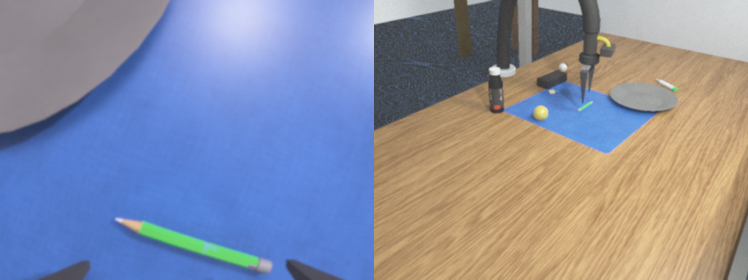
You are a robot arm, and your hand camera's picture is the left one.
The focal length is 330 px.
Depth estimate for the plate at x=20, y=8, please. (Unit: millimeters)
168
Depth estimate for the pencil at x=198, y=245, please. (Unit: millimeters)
164
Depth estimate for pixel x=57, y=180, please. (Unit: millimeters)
170
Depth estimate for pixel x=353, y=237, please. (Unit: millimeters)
173
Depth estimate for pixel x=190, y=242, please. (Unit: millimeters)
164
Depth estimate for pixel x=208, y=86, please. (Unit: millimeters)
174
